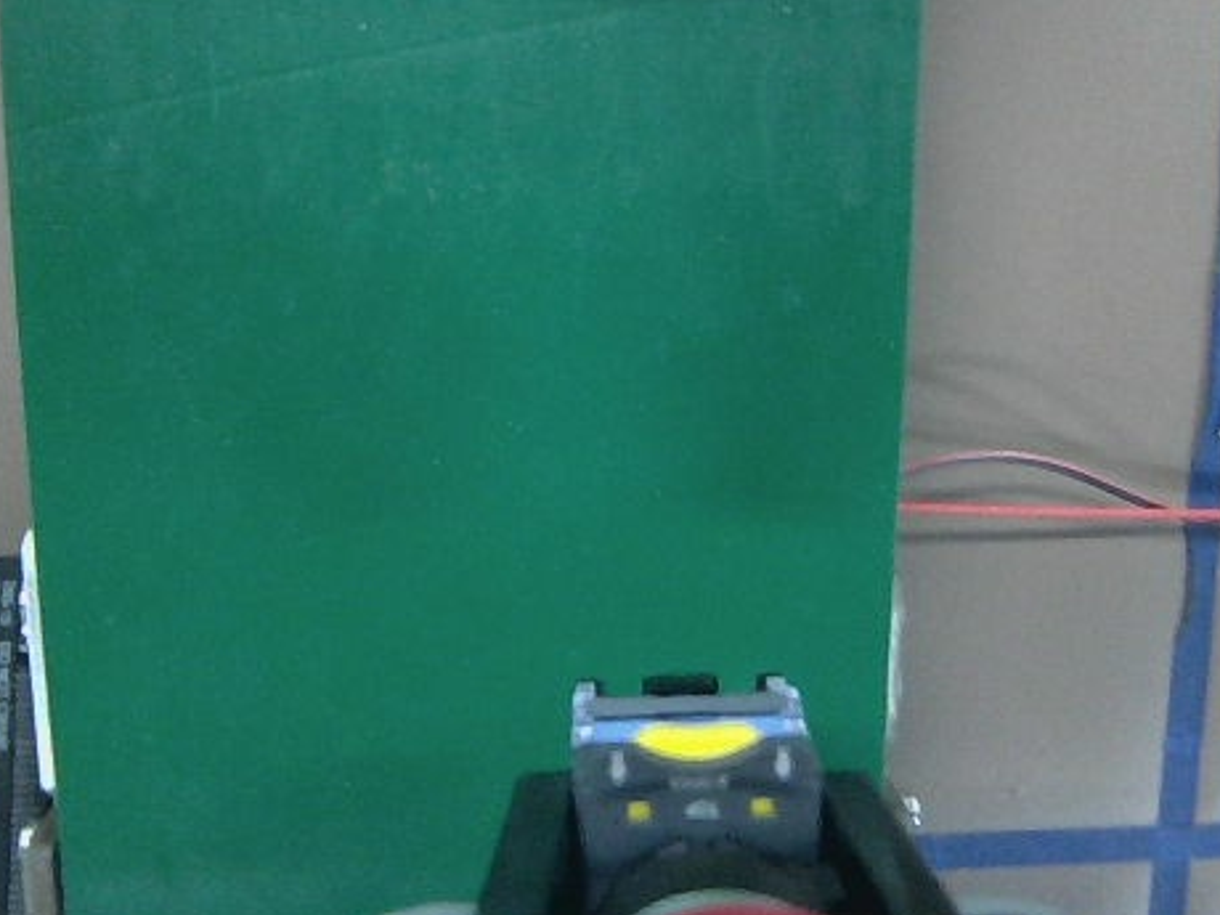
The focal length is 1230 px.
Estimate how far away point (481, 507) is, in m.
0.214
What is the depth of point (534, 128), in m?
0.203
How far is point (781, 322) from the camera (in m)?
0.211
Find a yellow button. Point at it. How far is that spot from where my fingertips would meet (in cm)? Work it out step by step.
Where the fingertips would meet: at (692, 844), depth ≈ 16.0 cm
Yellow button: at (688, 743), depth ≈ 15.2 cm
Ahead = object depth - fingertip depth = 15.2 - 16.0 = -0.8 cm
Right of the fingertips ≈ -0.1 cm
Down from the fingertips ≈ -1.5 cm
Distance = √(ahead² + right² + down²) = √((-0.8)² + (-0.1)² + (-1.5)²) = 1.7 cm
